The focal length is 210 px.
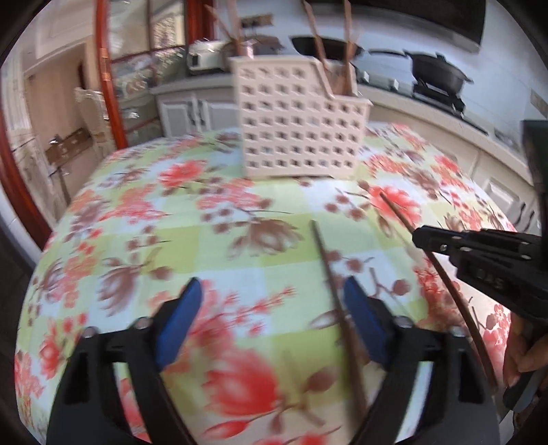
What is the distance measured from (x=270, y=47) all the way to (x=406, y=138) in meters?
0.845

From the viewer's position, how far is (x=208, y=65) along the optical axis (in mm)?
930

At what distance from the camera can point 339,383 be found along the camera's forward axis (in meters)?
0.103

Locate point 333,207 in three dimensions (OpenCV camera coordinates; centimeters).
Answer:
(6.6, -2.0, 22.4)

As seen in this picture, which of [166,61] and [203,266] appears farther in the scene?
[166,61]

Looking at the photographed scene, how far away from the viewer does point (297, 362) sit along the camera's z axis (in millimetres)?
117

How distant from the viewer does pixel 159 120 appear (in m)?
1.185

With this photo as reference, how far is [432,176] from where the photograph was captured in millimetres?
287

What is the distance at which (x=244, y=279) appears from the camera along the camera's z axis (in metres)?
0.163

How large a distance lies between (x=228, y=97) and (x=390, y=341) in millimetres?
898

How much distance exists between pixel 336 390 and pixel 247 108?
253mm

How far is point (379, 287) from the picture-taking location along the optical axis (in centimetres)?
15.3

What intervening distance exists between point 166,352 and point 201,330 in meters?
0.067

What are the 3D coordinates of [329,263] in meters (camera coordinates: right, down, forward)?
(0.047, 0.032, 0.172)

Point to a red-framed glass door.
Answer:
[106, 85]

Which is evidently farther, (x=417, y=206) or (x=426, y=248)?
(x=417, y=206)

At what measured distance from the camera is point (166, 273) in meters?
0.165

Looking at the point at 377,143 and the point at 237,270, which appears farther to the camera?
the point at 377,143
